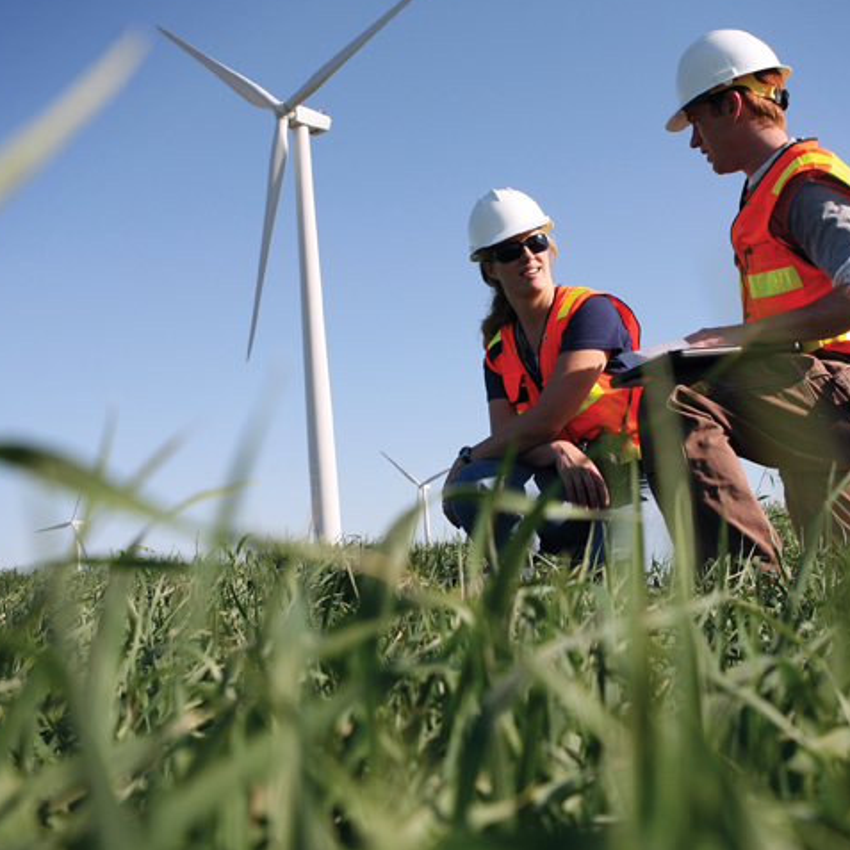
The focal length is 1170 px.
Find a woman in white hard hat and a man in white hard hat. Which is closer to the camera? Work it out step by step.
Woman in white hard hat: pixel (547, 380), depth: about 317.1 cm
Man in white hard hat: pixel (784, 330), depth: about 238.4 cm
Compare the depths: 238.4 < 317.1
Answer: man in white hard hat
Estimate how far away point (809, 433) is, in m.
2.531
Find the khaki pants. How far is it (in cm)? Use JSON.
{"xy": [781, 437], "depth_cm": 258.2}
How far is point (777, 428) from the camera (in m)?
2.572
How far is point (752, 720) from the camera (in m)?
1.009
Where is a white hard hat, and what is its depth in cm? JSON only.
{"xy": [719, 66], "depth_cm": 284.0}
